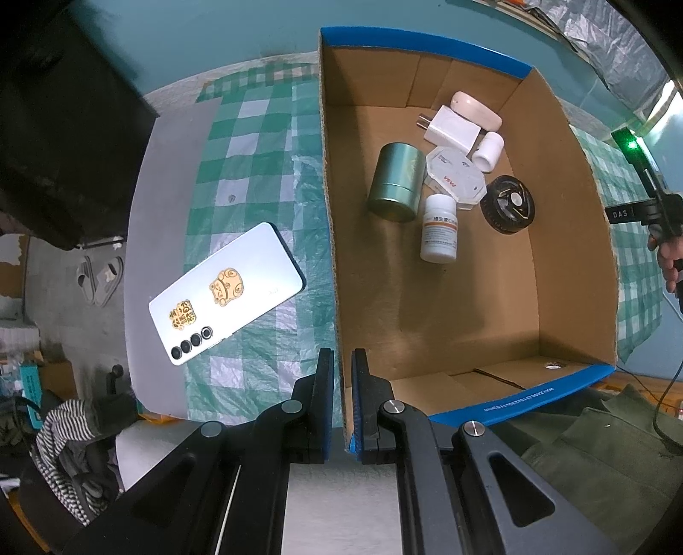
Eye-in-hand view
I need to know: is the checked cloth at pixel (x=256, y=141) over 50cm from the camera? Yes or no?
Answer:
no
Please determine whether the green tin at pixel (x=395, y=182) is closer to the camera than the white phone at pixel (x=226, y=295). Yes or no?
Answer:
yes
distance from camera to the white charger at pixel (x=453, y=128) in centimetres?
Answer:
21.8
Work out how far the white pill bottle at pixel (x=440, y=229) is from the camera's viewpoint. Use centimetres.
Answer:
20.3
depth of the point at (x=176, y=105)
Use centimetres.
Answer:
69.0
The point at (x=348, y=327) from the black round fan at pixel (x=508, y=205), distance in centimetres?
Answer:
19.6
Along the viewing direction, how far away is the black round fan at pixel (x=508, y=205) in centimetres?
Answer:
21.0
